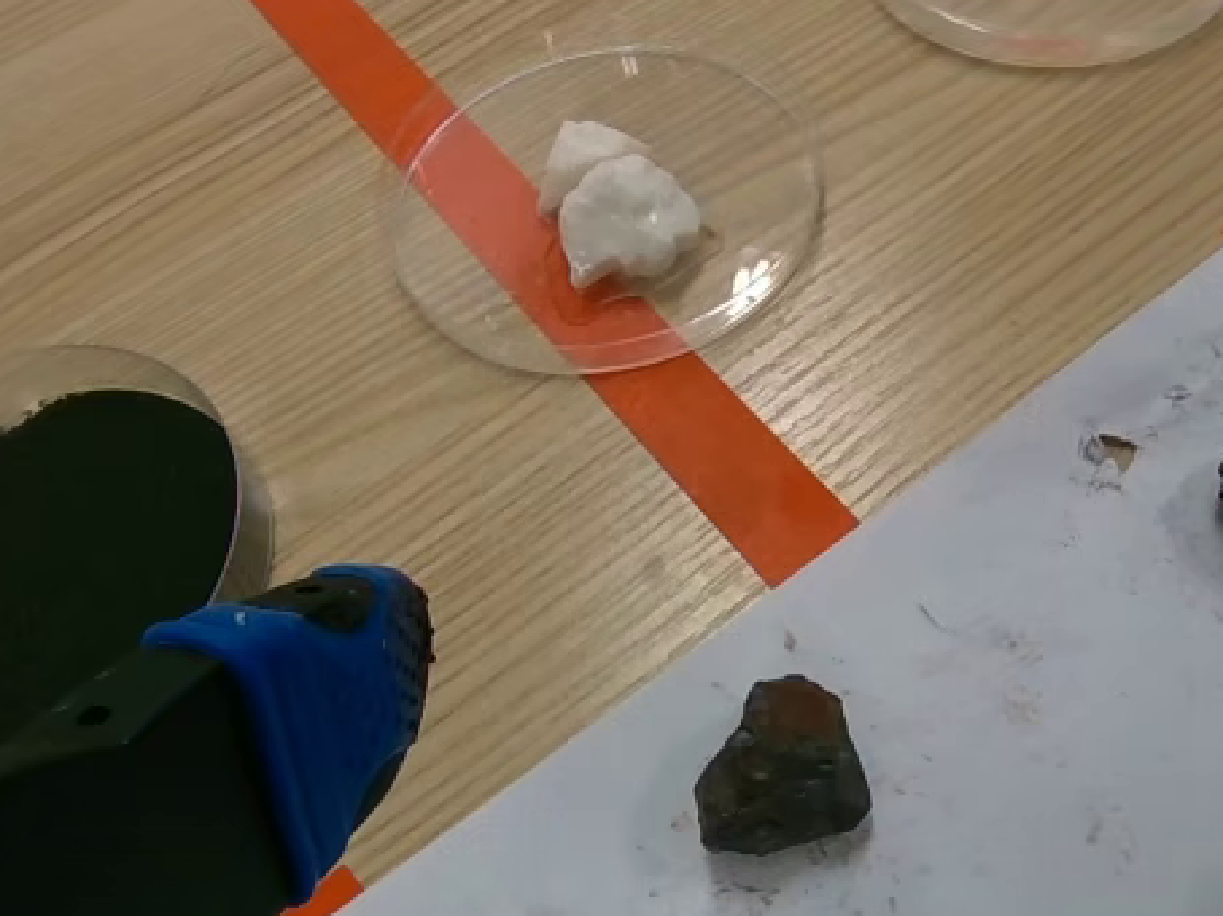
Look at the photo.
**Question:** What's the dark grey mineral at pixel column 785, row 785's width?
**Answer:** It's about 2.3 cm across.

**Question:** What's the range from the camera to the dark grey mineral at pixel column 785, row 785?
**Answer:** The camera is 14.6 cm from the dark grey mineral at pixel column 785, row 785.

